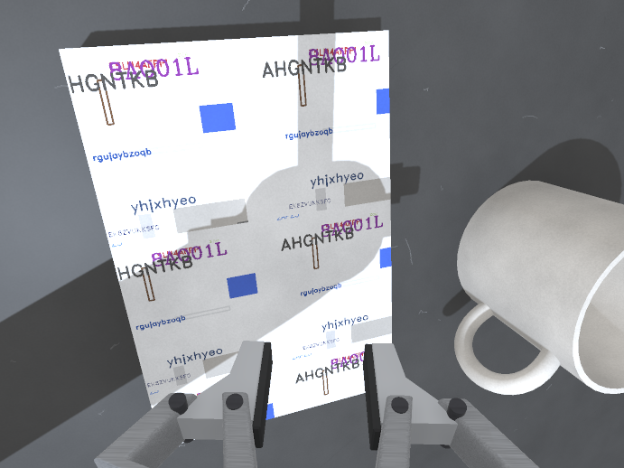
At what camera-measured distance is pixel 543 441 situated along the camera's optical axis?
35.0 centimetres

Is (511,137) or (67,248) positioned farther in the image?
(511,137)

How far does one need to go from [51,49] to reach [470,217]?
0.227 meters

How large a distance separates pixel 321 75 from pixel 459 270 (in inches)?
5.99

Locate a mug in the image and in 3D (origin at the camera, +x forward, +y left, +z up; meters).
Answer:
(551, 285), at (0.198, -0.111, -0.024)

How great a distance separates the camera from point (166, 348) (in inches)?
7.82

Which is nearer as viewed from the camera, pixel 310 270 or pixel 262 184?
pixel 262 184

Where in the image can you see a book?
(245,204)

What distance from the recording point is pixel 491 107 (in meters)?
0.238

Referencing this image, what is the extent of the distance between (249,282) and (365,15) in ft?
0.449

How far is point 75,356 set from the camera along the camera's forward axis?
217 millimetres

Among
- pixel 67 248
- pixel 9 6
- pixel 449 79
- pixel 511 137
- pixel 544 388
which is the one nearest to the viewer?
pixel 9 6

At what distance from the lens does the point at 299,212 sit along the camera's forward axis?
19.5 centimetres

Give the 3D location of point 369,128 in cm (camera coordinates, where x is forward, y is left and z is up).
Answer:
(19.2, -2.6, 4.7)

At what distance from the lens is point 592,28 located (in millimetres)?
239

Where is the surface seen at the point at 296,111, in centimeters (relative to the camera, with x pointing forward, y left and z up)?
(18.0, 0.6, 5.1)

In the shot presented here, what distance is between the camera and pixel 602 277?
0.180m

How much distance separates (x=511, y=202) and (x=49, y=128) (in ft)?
0.765

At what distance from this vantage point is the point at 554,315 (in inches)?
7.71
